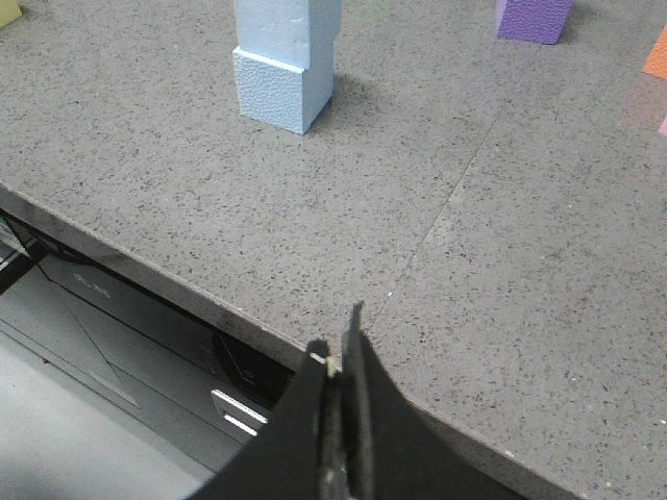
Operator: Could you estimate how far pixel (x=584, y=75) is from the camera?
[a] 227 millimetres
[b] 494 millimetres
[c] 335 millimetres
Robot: b
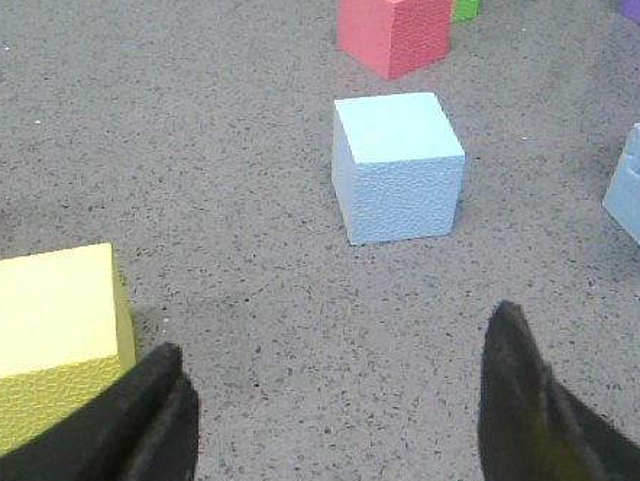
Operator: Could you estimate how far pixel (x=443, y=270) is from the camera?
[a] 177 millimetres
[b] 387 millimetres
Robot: b
